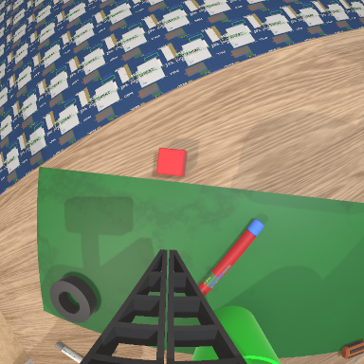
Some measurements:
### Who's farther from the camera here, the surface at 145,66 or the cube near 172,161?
the surface at 145,66

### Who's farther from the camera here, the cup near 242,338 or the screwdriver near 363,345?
the screwdriver

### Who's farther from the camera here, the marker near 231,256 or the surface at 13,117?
the surface at 13,117

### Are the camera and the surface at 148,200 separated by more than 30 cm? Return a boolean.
false

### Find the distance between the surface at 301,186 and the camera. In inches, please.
roughly 8.1 in

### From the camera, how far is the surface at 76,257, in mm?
roughly 237 mm

